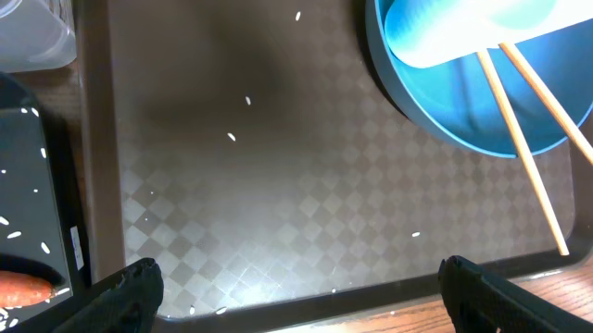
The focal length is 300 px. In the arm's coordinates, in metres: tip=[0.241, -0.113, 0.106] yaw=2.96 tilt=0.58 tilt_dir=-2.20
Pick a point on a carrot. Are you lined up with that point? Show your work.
Carrot: pixel (25, 289)
Where the gripper would land: (250, 225)
Offset right in the image ≈ -0.121 m
Offset up in the image ≈ -0.029 m
Image right, in the arm's axes = (cos(yaw), sin(yaw)) = (cos(2.96), sin(2.96)) = (-0.984, 0.181)
Image up, in the arm's axes = (-sin(yaw), cos(yaw)) = (-0.181, -0.984)
Move = offset right · image right + offset up · image up = -0.121 · (-0.984, 0.181) + (-0.029) · (-0.181, -0.984) = (0.124, 0.007) m
Target = tip + move = (0.241, -0.113) + (0.124, 0.007) = (0.365, -0.106) m
Length of the move = √(0.124² + 0.007²) = 0.124 m
Lined up (within 0.02 m)? 0.124 ≥ 0.02, so no
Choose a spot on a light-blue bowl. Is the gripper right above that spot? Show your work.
Light-blue bowl: pixel (441, 93)
Where the gripper would land: (250, 225)
Offset right in the image ≈ 0.152 m
Offset up in the image ≈ 0.104 m
Image right, in the arm's axes = (cos(yaw), sin(yaw)) = (cos(2.96), sin(2.96)) = (-0.984, 0.181)
Image up, in the arm's axes = (-sin(yaw), cos(yaw)) = (-0.181, -0.984)
Move = offset right · image right + offset up · image up = 0.152 · (-0.984, 0.181) + 0.104 · (-0.181, -0.984) = (-0.168, -0.075) m
Target = tip + move = (0.241, -0.113) + (-0.168, -0.075) = (0.073, -0.188) m
Length of the move = √((-0.168)² + (-0.075)²) = 0.184 m
Lined up (within 0.02 m)? 0.184 ≥ 0.02, so no
